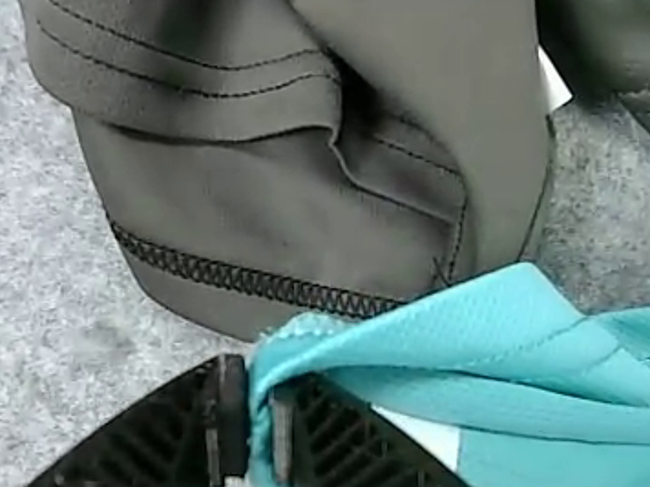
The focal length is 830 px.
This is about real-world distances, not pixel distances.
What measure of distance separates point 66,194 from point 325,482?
0.121m

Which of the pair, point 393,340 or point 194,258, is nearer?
point 393,340

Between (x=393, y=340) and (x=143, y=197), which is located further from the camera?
(x=143, y=197)

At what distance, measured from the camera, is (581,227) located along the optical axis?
0.188 m

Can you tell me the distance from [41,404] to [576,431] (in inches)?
4.87

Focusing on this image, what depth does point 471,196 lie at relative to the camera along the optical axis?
6.32 inches

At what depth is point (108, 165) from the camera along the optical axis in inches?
6.85

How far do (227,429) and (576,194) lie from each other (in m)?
0.103

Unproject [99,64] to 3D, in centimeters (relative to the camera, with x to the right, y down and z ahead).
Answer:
(-4.4, -3.5, 16.1)

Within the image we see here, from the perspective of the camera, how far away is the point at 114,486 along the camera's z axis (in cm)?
9.8

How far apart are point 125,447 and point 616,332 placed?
109 mm

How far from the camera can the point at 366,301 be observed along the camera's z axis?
0.189 metres

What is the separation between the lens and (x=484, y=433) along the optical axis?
156 mm

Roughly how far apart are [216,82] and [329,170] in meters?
0.032

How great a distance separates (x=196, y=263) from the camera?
0.183 meters

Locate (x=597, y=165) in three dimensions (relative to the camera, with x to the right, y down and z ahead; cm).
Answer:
(6.0, -1.7, 18.8)

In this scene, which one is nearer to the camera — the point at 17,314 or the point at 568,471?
the point at 568,471

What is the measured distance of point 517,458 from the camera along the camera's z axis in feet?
0.507

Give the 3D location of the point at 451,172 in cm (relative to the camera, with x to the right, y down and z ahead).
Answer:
(2.8, -1.6, 18.7)

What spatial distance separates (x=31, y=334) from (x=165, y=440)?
0.104m

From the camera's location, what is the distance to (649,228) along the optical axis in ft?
0.614
